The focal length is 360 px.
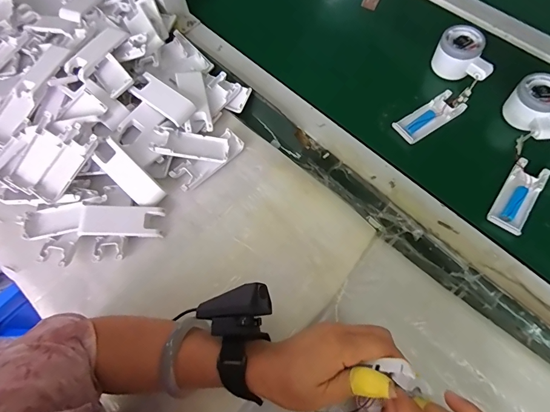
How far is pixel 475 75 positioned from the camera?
0.513 metres

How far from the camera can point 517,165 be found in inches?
18.24

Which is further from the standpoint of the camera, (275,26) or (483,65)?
(275,26)

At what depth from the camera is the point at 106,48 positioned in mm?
523

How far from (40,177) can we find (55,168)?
0.029 m

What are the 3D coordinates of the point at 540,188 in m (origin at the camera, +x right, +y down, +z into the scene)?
(0.332, -0.022, 0.448)

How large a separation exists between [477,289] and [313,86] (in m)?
0.562

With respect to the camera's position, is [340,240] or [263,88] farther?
[263,88]

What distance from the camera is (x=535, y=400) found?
1.174 ft

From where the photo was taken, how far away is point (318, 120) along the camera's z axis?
0.522 metres

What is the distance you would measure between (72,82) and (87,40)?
80 millimetres

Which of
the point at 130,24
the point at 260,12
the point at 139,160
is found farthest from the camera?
the point at 260,12

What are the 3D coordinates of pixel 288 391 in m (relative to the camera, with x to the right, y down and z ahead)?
(0.011, 0.147, 0.284)

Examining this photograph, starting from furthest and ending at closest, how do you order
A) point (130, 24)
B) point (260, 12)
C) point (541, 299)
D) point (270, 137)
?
point (260, 12)
point (130, 24)
point (270, 137)
point (541, 299)

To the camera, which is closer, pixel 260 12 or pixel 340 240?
pixel 340 240

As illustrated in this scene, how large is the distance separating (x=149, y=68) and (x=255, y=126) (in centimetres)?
19.4

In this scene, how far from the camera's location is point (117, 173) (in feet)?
1.522

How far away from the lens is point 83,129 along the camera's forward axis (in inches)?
18.62

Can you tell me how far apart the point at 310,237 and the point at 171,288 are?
17.5 centimetres

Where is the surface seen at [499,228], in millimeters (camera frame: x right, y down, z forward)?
(276, 28, 439)

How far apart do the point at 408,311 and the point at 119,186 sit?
1.267 feet

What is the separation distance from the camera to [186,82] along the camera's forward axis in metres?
0.522

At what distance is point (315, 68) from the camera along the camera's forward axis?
0.794 metres
